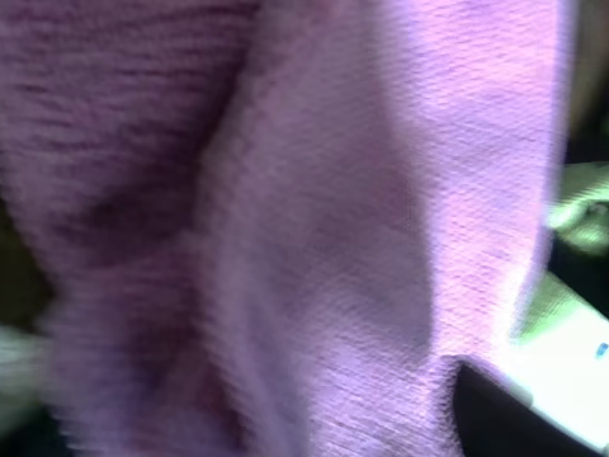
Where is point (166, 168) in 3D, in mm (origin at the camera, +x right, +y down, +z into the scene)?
(-30, -13, 87)

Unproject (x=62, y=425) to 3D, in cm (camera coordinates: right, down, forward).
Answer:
(-4.4, 3.6, 7.2)

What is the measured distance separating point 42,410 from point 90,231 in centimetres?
3.3

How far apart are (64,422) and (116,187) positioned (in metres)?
0.04

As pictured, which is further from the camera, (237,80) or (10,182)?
(237,80)

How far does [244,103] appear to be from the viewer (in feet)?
0.30

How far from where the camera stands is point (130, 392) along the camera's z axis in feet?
0.32

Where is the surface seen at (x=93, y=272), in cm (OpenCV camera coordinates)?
(-4.4, 0.9, 8.3)

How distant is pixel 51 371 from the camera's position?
0.273 ft

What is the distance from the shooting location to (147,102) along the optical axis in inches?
3.12

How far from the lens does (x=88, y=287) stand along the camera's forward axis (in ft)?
0.27

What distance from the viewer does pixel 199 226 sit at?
9.4cm

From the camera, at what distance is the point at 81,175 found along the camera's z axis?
0.07 meters

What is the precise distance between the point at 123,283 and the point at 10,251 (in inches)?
0.93

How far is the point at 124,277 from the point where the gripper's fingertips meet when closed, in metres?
0.04

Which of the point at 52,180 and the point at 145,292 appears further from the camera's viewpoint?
the point at 145,292

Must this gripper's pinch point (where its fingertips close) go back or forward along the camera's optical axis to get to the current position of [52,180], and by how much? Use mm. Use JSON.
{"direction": "back", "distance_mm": 24}

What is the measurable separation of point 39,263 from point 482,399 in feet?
0.30

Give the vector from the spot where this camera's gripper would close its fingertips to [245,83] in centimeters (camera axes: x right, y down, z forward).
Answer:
(-0.9, -6.6, -0.5)

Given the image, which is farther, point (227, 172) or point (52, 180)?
point (227, 172)

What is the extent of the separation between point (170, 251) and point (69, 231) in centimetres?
2.2

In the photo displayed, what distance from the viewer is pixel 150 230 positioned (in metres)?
0.09

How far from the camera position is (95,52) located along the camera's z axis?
6.7 cm

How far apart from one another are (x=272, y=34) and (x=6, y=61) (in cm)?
5.1

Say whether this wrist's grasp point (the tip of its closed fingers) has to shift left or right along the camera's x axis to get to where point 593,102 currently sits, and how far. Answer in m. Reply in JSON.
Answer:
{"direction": "right", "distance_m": 0.190}
